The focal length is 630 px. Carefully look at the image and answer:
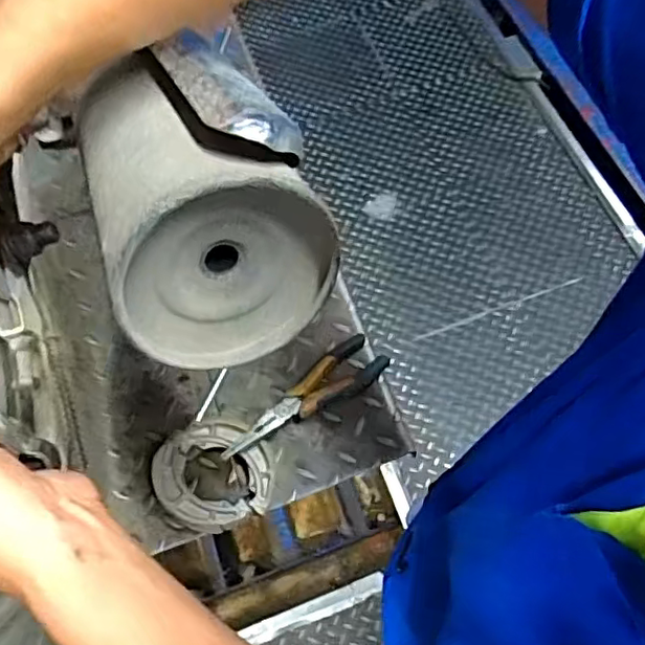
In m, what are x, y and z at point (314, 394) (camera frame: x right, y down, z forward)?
(-0.007, 0.074, 0.643)

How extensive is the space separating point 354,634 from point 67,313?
1177 millimetres

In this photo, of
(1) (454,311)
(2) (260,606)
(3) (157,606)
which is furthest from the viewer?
(1) (454,311)

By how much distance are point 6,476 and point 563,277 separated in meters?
1.783

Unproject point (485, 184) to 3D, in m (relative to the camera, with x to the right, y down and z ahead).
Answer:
(0.510, -0.429, 1.952)

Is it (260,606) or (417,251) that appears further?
(417,251)

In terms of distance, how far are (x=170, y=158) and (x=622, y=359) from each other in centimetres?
23.0

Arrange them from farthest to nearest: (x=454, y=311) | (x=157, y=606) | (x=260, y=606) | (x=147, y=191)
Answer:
(x=454, y=311) → (x=260, y=606) → (x=157, y=606) → (x=147, y=191)

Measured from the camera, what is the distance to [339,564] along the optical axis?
167.3cm

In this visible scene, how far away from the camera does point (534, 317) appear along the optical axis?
5.882ft

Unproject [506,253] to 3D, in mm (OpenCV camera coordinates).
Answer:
(565, -209, 1904)

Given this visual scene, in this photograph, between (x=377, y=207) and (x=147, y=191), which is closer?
(x=147, y=191)

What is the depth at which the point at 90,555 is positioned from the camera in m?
0.295

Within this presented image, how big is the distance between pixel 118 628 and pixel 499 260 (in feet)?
5.763

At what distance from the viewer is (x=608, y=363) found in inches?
12.26

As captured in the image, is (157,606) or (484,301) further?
(484,301)

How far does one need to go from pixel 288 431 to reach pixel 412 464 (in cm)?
103.4

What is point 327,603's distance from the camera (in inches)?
58.31

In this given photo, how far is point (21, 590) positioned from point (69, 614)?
0.92 inches

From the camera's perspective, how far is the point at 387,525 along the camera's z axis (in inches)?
64.61

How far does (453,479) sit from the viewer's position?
49.7cm

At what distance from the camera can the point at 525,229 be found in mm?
1919

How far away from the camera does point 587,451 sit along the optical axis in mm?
296
